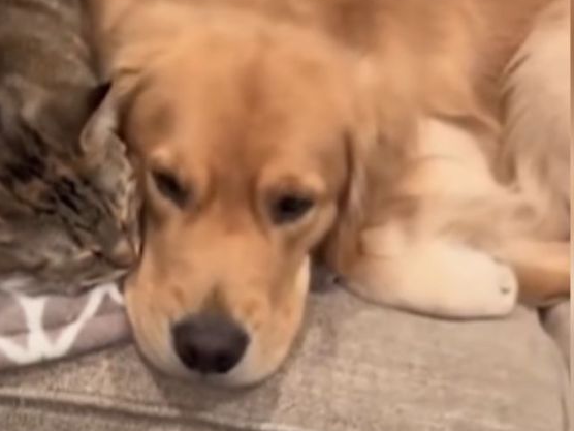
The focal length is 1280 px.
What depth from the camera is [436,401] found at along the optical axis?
923 millimetres

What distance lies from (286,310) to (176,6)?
0.26m

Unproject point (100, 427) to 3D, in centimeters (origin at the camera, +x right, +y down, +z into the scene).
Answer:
(-13, 15, 91)

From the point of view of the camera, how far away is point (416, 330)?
3.12 ft

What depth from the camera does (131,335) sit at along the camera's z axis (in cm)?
93

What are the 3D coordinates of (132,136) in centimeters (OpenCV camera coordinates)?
(-12, -6, 96)

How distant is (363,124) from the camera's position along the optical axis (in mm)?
978

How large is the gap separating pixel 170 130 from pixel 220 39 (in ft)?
0.27

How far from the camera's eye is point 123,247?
3.07ft

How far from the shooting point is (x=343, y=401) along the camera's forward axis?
918mm

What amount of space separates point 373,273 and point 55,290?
0.24m

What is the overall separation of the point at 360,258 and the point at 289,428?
0.15m

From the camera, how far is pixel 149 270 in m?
0.93

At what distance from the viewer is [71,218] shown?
94cm

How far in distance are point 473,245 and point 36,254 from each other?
1.08 ft

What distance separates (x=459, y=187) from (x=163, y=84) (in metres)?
0.24

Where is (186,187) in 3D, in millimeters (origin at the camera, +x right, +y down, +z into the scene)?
(-73, -20, 931)

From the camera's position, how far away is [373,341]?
94 cm
